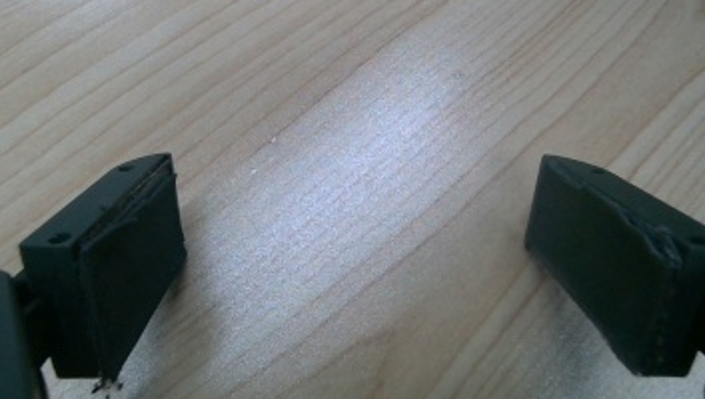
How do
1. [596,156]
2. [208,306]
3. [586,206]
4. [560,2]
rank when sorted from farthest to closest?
[560,2], [596,156], [208,306], [586,206]

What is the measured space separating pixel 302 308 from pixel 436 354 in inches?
1.20

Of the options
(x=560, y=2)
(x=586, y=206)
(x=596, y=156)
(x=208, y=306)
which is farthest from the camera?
(x=560, y=2)

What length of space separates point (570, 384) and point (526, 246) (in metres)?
0.03

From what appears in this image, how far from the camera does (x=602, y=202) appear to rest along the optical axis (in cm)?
7.1

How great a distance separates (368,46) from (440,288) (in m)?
0.07

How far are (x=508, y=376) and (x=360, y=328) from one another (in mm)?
32

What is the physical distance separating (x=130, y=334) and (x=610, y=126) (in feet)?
0.41

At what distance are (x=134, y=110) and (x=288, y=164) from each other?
4.5 centimetres

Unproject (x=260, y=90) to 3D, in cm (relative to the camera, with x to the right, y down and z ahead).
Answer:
(-2.6, -3.0, 11.8)

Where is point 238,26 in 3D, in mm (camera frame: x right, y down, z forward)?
(-34, -52, 126)

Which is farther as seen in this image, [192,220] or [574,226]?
[192,220]

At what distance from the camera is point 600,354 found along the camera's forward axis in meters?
0.10

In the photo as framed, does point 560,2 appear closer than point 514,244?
No

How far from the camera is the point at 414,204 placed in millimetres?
108

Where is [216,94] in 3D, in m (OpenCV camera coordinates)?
(-0.037, -0.029, 0.116)

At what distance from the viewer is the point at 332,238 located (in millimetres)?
103

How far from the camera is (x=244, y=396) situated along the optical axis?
8.9 cm

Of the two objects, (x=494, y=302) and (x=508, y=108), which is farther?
(x=508, y=108)

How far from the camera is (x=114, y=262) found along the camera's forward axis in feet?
0.22

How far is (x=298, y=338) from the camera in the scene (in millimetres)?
94

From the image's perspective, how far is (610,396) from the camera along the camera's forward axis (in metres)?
0.09

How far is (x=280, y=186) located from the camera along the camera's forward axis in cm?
10.7
